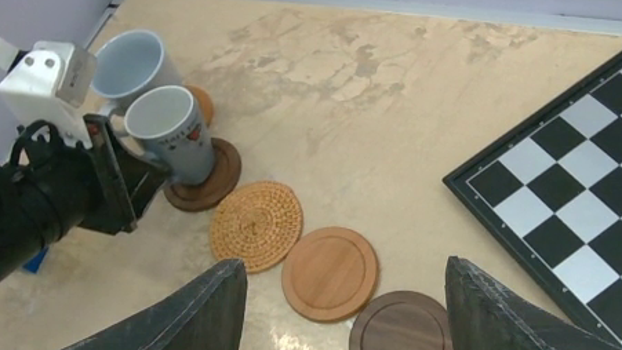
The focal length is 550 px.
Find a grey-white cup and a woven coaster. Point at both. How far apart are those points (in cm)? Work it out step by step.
Grey-white cup: at (163, 120), depth ≈ 53.4 cm
Woven coaster: at (258, 221), depth ≈ 53.3 cm
Gap across the image ≈ 13.7 cm
Depth gap = 53.4 - 53.3 = 0.1 cm
Straight-line distance = √(gap across the image² + depth gap²) = √(13.7² + 0.1²) = 13.7 cm
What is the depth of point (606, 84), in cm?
49.3
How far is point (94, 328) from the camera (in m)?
0.528
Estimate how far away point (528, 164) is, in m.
0.474
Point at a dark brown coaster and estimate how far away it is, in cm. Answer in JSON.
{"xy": [399, 341], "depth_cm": 44.6}
